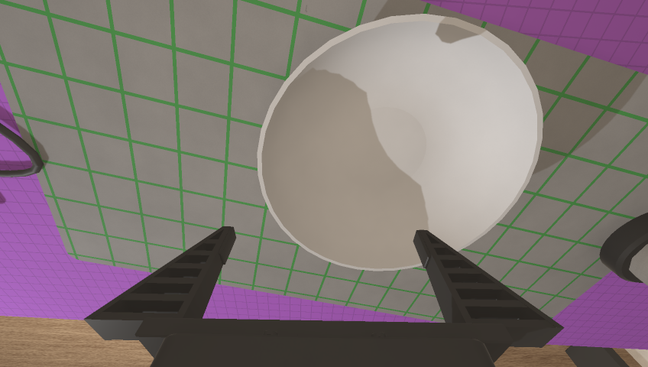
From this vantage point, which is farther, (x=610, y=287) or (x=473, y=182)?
(x=610, y=287)

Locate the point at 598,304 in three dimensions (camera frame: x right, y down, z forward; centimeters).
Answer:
(35.6, 15.7, 31.5)

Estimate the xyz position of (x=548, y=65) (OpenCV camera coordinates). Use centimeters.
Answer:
(16.2, -8.5, 17.6)

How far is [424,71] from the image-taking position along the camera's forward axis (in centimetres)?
16.5

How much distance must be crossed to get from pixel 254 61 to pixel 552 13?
0.20 meters

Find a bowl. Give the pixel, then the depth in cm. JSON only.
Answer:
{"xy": [399, 141], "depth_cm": 20.2}

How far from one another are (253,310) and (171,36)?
32.1 cm

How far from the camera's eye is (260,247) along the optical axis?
271 millimetres

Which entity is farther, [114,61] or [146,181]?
[146,181]

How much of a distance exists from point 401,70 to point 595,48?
0.14m

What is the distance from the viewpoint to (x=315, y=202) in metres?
0.22

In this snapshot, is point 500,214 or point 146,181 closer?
point 500,214

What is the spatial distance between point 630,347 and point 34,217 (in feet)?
2.63

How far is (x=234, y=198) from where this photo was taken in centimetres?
23.8

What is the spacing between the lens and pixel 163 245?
0.893 ft

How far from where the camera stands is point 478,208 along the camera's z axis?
0.20 m

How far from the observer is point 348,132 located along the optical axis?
0.653 feet

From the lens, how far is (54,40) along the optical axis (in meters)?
0.17
